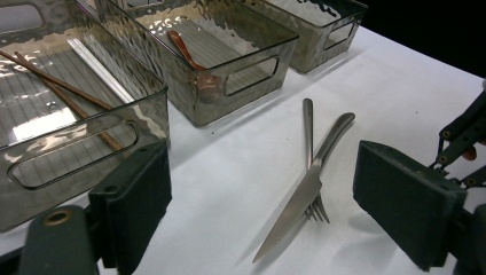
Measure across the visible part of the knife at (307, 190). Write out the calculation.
Actual span ≈ 2.0 cm
Endpoints: (298, 185), (316, 195)
Span in pixels = √((316 - 298)² + (195 - 185)²) = 21 px
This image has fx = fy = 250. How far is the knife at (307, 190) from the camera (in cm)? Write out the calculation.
Depth = focal length · actual span / span in pixels = 250 · 2.0 / 21 = 23.8 cm
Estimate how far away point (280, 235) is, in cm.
19.5
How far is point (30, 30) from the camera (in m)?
0.32
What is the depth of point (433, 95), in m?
0.40
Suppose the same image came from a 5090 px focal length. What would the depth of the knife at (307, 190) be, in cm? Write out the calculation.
Depth = focal length · actual span / span in pixels = 5090 · 2.0 / 21 = 484.8 cm
